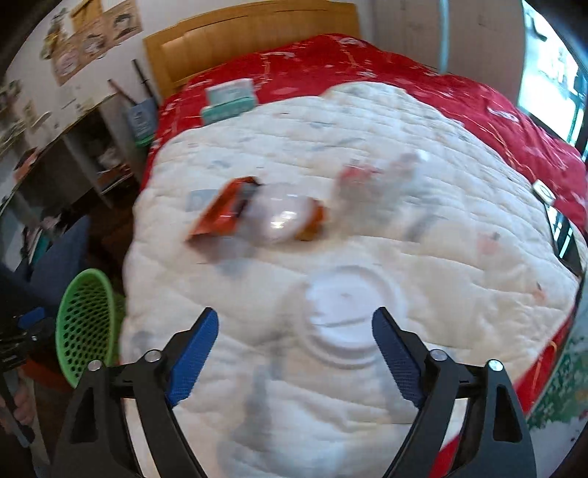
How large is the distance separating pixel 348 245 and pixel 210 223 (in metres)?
0.132

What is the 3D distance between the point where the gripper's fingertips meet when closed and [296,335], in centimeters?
4.8

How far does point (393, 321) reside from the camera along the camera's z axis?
0.094 m

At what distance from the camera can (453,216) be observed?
202mm

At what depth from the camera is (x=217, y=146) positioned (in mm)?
382

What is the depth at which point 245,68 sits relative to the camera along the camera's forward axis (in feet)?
3.289

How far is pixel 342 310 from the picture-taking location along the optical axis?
0.158 metres

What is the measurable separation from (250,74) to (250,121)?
86.6 cm

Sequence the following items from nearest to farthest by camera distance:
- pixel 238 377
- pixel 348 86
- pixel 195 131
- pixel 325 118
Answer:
pixel 238 377 → pixel 325 118 → pixel 195 131 → pixel 348 86

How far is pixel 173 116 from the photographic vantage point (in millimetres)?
845

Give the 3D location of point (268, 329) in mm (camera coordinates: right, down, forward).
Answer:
(-20, 63, 172)

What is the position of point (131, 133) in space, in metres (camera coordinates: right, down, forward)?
(-1.231, -0.889, 1.218)

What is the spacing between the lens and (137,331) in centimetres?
18.4

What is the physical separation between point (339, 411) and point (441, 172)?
0.334 m

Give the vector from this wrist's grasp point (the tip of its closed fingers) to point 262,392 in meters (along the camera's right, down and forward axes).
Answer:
(-0.023, 0.066, 0.010)

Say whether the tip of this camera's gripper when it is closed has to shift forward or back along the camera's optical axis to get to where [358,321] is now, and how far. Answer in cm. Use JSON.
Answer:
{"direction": "forward", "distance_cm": 2.3}

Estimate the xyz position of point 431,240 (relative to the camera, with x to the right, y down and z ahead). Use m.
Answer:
(0.137, -0.009, 0.194)

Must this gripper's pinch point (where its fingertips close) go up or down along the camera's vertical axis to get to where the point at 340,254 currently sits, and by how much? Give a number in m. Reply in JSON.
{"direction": "up", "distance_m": 0.032}

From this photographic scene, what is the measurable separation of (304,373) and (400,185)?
0.197m

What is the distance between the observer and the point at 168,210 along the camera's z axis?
0.270 metres

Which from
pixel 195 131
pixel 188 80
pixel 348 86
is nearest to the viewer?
pixel 195 131

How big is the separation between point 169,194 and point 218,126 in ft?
0.853

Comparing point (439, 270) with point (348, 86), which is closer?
point (439, 270)

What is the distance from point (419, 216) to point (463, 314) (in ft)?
0.376

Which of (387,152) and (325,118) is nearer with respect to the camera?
(387,152)

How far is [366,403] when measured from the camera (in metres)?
0.130

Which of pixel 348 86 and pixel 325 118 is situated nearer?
pixel 325 118
